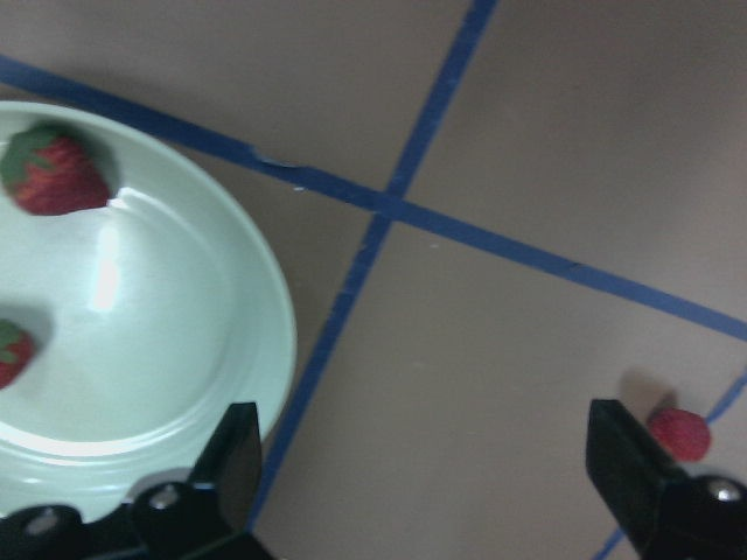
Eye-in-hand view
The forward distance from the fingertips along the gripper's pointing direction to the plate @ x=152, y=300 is four inches.
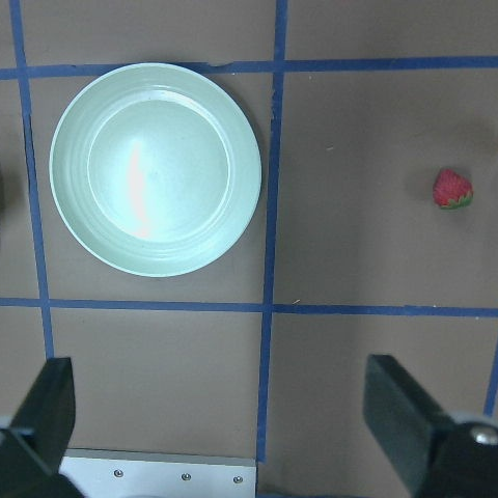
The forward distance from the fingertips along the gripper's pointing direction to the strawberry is eleven inches.
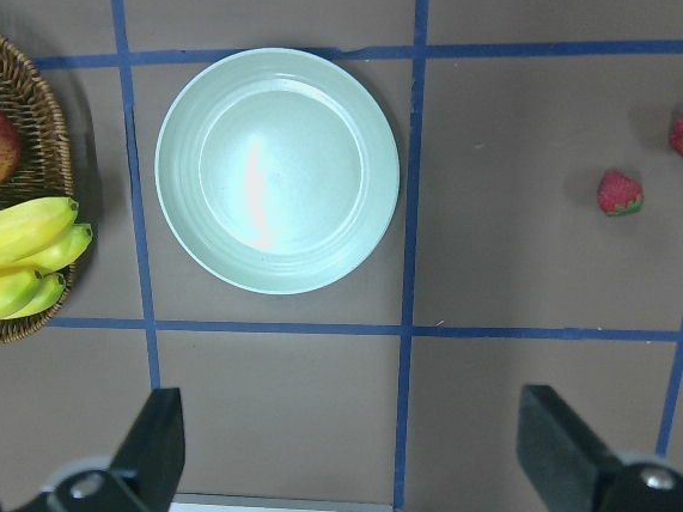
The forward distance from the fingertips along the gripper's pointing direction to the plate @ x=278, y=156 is thirteen inches.
